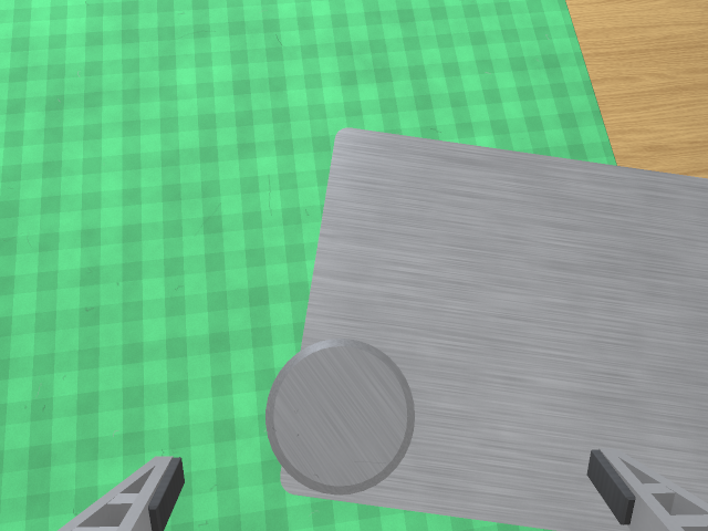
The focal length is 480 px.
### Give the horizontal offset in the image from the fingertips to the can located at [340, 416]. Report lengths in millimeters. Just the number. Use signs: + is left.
13

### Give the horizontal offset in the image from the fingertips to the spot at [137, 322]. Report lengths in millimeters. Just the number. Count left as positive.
156

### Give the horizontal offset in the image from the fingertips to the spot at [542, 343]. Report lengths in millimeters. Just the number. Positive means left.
-131

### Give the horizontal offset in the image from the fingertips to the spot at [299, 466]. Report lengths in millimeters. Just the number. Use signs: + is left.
30

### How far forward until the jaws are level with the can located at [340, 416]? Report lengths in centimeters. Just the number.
7.9

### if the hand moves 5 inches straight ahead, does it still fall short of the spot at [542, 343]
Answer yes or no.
yes

